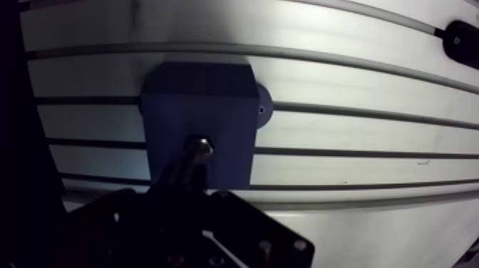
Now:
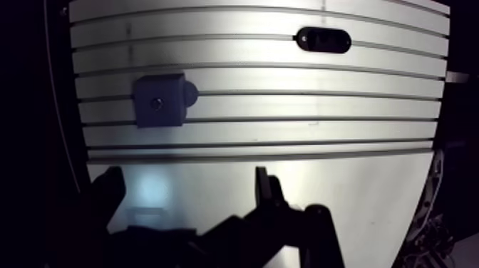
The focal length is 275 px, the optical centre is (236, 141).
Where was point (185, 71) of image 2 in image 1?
[252, 62]
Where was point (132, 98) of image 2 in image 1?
[138, 103]
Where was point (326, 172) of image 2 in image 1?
[412, 220]
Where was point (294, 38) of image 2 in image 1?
[437, 32]
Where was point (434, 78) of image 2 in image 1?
out of view
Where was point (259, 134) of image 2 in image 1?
[351, 174]
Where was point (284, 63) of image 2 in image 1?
[414, 69]
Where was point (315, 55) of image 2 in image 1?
[457, 67]
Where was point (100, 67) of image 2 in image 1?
[74, 41]
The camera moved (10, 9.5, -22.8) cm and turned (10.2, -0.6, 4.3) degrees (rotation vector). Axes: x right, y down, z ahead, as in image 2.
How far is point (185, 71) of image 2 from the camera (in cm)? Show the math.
Same point in image 1: (252, 62)
Lens distortion: small
Corrected for the turn = (252, 62) rotated by (-10.2, 0.6, -4.3) degrees = (250, 112)
Parallax in x = 250 - 185 = 65 px
Pixels from centre = 250 - 236 = 14 px
Depth = (focal length * move right - pixels from centre * move ahead) / parallax = (275 * 10 - 14 * (-22.8)) / 65 = (2750 - (-319.2)) / 65 = 3069.2 / 65 = 47.2 cm
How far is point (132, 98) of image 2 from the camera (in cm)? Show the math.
Same point in image 1: (138, 103)
Lens distortion: too large to triangulate
Estimated depth ~ 47.7 cm
